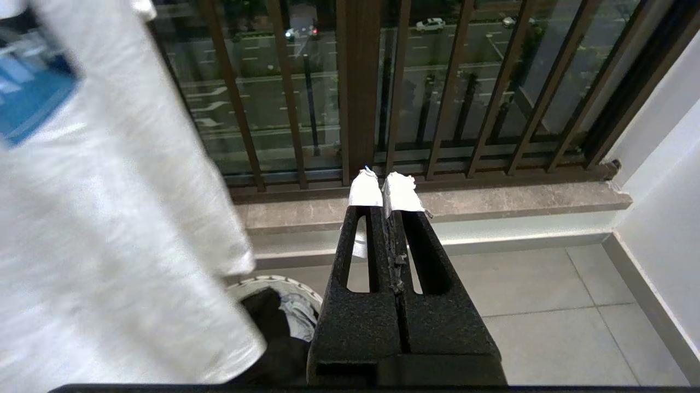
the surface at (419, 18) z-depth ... 82 centimeters
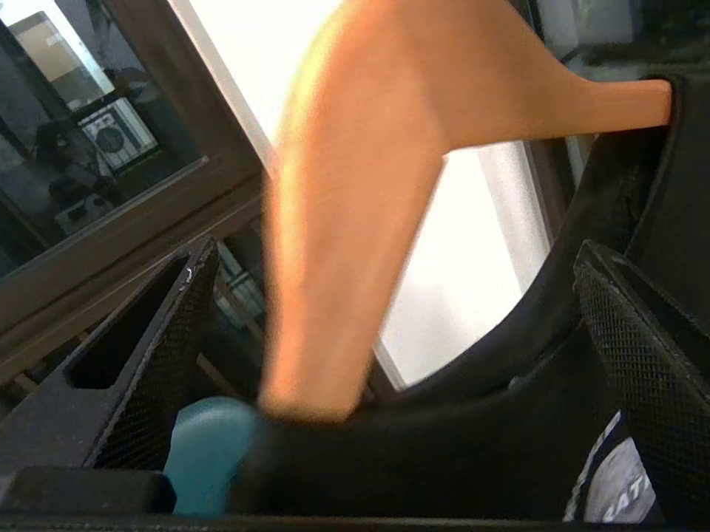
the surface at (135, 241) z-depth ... 89 centimeters
